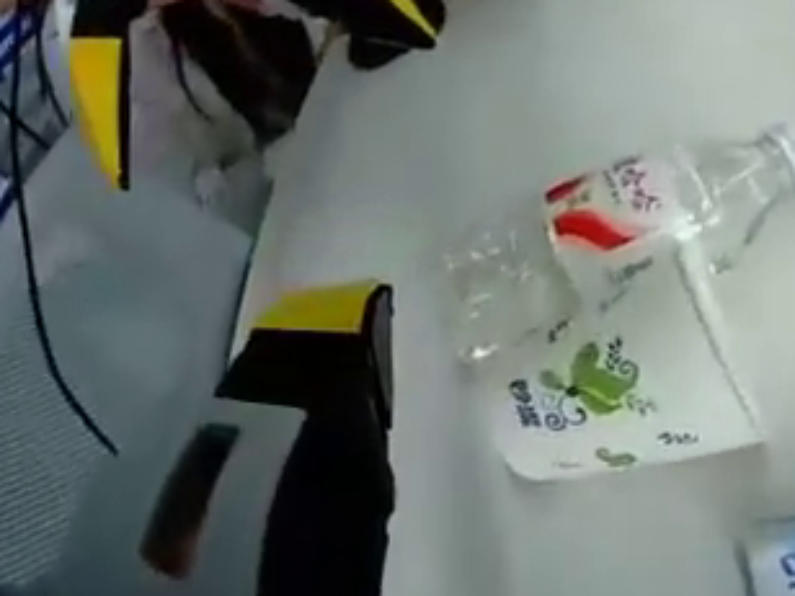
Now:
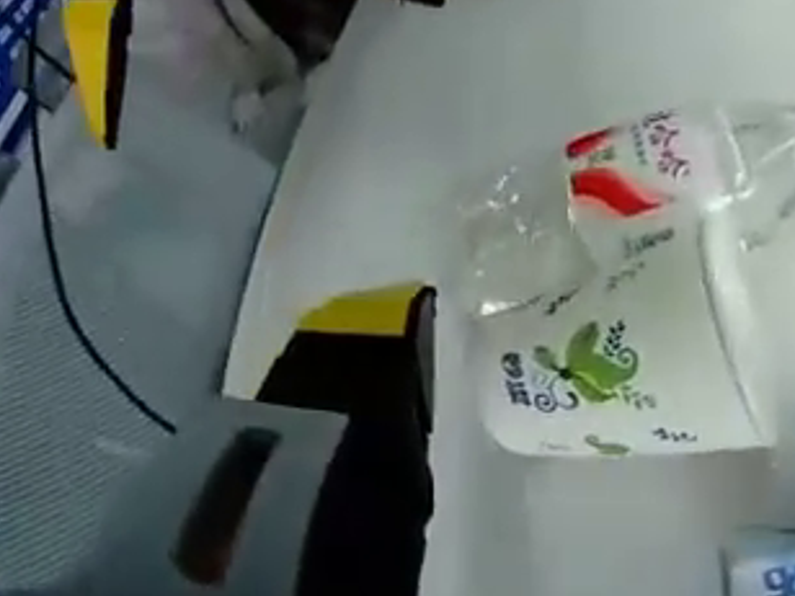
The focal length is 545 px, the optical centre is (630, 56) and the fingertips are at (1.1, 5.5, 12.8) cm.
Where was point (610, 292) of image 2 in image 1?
[604, 314]
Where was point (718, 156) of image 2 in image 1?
[682, 190]
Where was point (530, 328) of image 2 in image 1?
[533, 355]
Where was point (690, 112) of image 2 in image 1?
[654, 154]
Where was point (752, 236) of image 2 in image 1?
[720, 260]
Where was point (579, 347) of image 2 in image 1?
[582, 364]
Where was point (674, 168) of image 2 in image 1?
[647, 204]
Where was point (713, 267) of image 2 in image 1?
[694, 286]
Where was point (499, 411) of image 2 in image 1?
[510, 435]
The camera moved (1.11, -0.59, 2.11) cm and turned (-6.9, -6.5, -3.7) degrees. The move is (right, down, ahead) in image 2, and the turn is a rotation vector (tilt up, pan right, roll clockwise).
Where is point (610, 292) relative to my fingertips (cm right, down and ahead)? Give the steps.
Match in image 1: (604, 314)
Lens distortion: too large to triangulate
Depth by eye ≈ 14.3 cm
Right of the camera ≈ -0.6 cm
Down from the camera ≈ 6.6 cm
From the fingertips = (right, down, depth) - fingertips = (-0.6, 6.6, 14.3) - (1.1, 5.5, 12.8) = (-1.7, 1.1, 1.5) cm
Between the fingers? no
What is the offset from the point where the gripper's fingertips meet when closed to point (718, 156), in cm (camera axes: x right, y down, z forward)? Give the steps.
Match in image 1: (682, 190)
Lens distortion: small
Corrected for the turn = (682, 190) rotated by (6.9, 6.5, 3.7) degrees = (737, 129)
Shift in y = 129 - 156 = -27 px
Pixels from centre = 129 - 56 = 73 px
Depth = (focal length · move down - pixels from centre · move ahead) / shift = (545 · (-0.59) - 73 · 2.11) / (-27) = (-321.55 - 154.03) / (-27) = -475.58 / (-27) = 17.6 cm
Right of the camera = (x - centre x) · depth / focal length = (718 - 630) · 17.6 / 545 = 2.8 cm
Down from the camera = (y - centre y) · depth / focal length = (156 - 56) · 17.6 / 545 = 3.2 cm
From the fingertips = (right, down, depth) - fingertips = (2.8, 3.2, 17.6) - (1.1, 5.5, 12.8) = (1.7, -2.3, 4.8) cm
Between the fingers? no
